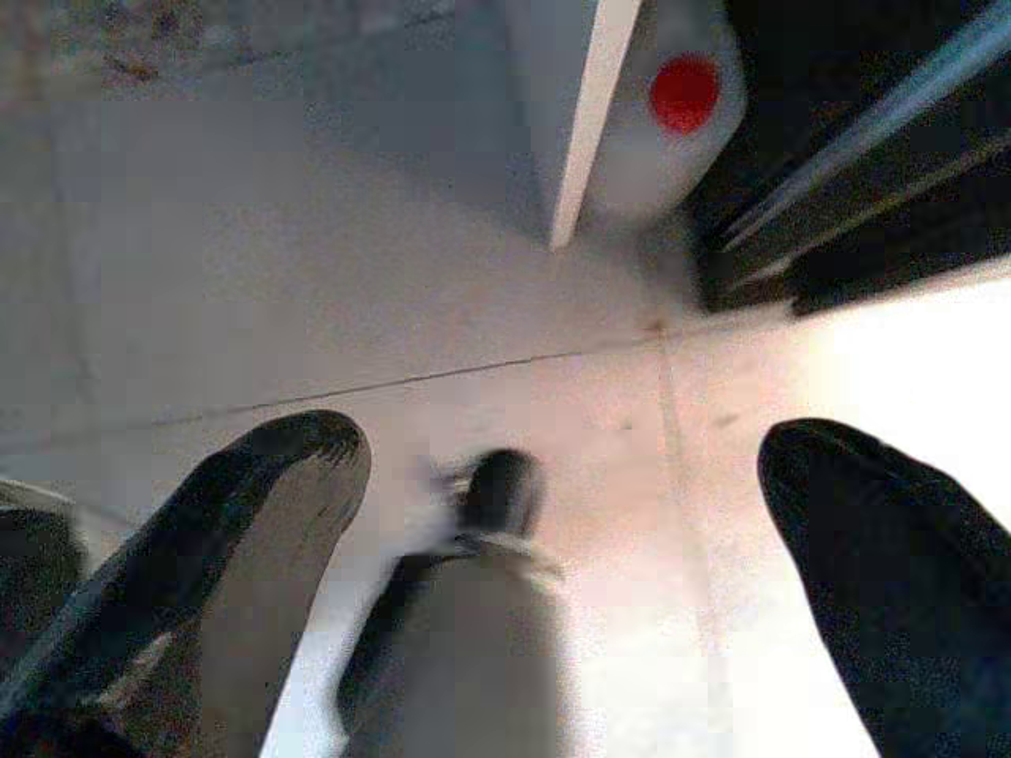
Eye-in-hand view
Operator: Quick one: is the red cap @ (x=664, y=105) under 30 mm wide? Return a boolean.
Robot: false
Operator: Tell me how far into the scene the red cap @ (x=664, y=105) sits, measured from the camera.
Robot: ~440 mm
